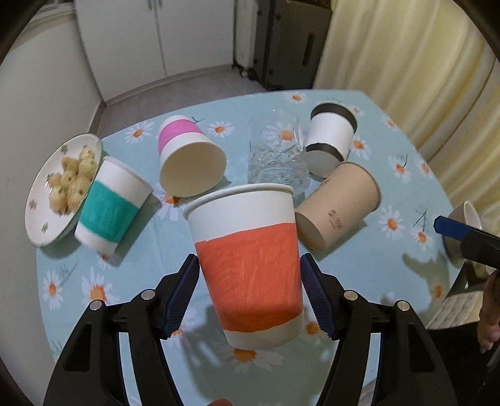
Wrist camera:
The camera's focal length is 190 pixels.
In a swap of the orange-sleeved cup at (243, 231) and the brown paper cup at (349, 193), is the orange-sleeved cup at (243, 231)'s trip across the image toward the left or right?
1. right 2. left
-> 1
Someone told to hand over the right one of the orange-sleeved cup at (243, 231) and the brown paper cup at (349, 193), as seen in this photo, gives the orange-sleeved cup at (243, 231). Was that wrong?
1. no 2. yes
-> 2
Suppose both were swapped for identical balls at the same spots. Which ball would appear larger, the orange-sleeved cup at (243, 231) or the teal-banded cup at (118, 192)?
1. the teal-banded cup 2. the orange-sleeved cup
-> 2
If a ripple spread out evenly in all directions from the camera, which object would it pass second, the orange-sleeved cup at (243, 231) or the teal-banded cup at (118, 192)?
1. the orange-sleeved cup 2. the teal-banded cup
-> 2
